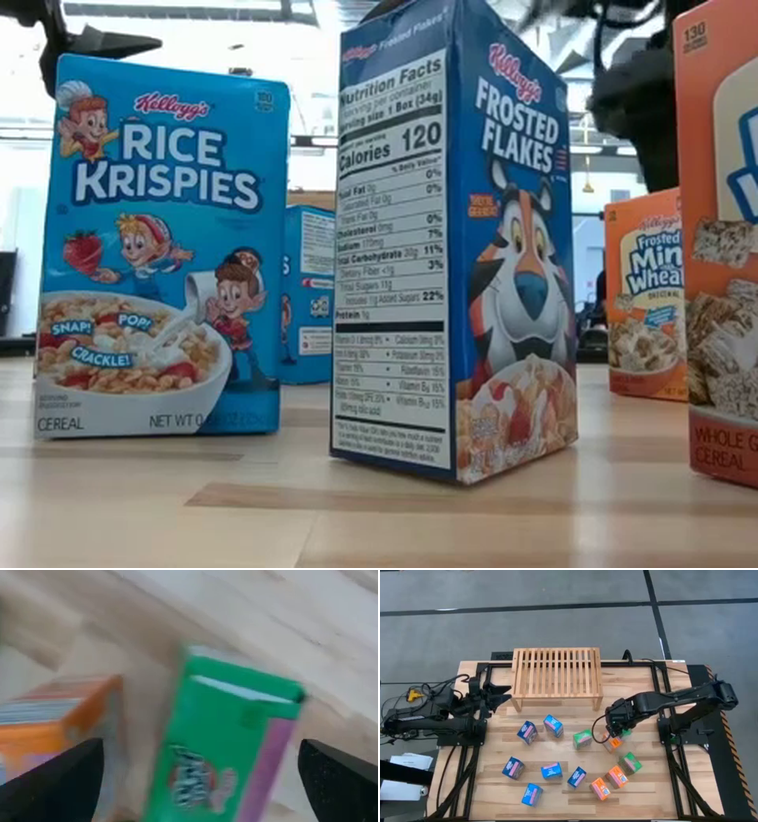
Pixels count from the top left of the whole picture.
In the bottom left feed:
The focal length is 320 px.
Measure the sideways offset of the green cereal box at (223,764) from the jaws. Report lengths in centimetres.

right by 0.6 cm

The orange box at (29,741): lateral and vertical shift needed to align the TCP?
[A] right by 5.9 cm; up by 0.5 cm
[B] left by 5.9 cm; up by 0.5 cm

B

How much up or down, in end-effector terms, separates the jaws' aim from the green cereal box at (223,764)? Report lengths in centimetres.

down by 0.2 cm

